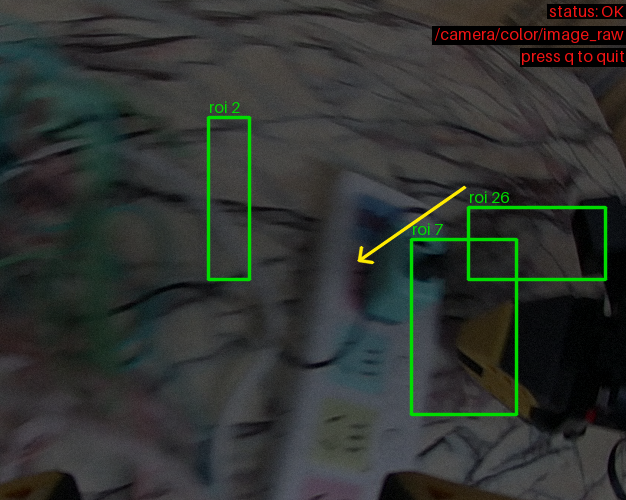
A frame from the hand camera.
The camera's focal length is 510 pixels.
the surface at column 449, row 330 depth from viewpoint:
34cm
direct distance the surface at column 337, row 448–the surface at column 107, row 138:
22cm
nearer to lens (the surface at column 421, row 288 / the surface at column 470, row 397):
the surface at column 421, row 288
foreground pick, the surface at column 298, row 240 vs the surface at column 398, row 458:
the surface at column 398, row 458
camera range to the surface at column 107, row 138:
28cm
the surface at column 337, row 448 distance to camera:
24cm
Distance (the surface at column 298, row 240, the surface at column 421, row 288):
9cm
